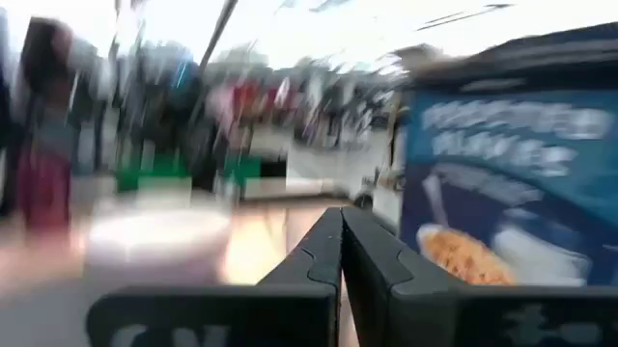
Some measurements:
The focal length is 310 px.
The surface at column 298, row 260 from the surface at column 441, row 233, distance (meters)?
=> The distance is about 0.306 m.
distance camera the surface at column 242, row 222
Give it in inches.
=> That's 27.3 in.
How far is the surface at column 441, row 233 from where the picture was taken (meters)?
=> About 0.333 m.
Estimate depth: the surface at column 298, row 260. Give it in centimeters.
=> It's about 6.8 cm away.
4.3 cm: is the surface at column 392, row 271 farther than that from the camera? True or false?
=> true
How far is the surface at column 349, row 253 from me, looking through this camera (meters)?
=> The depth is 0.092 m.
